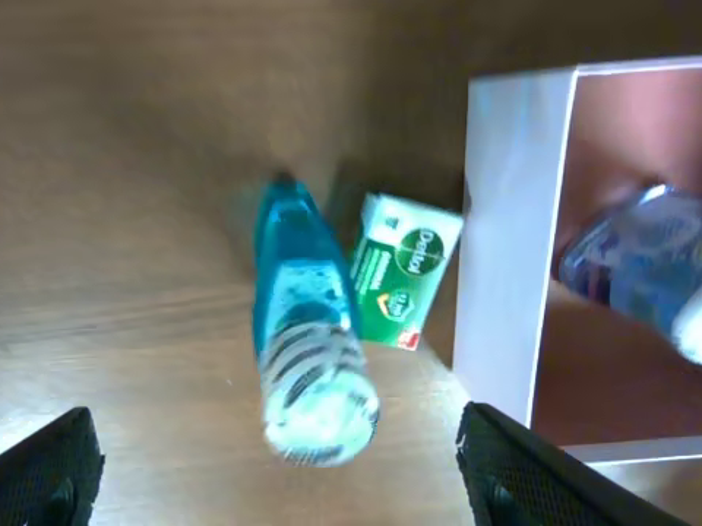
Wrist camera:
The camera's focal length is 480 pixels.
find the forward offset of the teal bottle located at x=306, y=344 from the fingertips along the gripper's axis 1.7 in.
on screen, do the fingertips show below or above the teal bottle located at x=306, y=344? Below.
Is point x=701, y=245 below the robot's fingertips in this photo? No.
